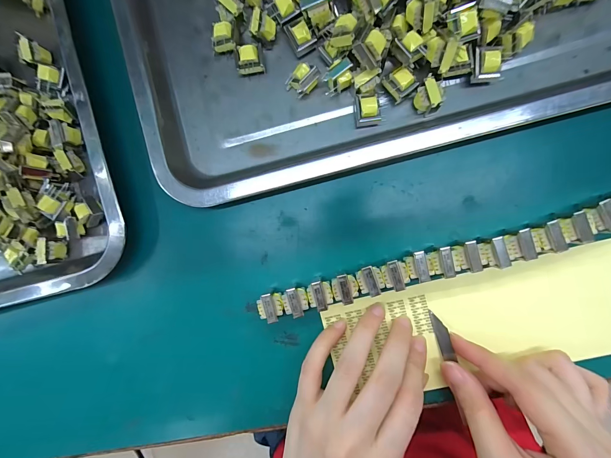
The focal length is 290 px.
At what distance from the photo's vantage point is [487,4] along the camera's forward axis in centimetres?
16.9

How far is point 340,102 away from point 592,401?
248 mm

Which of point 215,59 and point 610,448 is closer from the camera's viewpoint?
point 610,448

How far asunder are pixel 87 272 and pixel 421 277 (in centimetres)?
23.6

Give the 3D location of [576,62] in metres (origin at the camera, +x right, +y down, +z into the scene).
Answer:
(0.182, -0.111, 0.193)

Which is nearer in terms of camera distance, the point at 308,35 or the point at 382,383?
the point at 382,383

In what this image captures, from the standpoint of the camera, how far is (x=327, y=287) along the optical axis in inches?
7.72

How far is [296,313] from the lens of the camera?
0.19 metres

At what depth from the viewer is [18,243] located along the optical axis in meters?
0.21

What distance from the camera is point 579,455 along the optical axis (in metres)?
0.14

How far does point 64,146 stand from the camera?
21.6 cm

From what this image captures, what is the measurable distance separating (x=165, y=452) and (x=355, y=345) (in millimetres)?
1179

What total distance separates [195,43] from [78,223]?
0.16 meters

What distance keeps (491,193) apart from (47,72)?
338 millimetres

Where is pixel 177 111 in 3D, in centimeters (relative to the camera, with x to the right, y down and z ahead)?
(-9.7, -8.9, 21.9)

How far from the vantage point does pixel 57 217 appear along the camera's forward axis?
0.21m

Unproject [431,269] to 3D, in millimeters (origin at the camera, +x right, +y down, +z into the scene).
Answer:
(83, 27, 188)

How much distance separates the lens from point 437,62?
0.18 meters

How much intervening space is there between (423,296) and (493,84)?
0.16 metres

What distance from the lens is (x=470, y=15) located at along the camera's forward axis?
17.4 cm

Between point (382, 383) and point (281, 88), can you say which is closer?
point (382, 383)
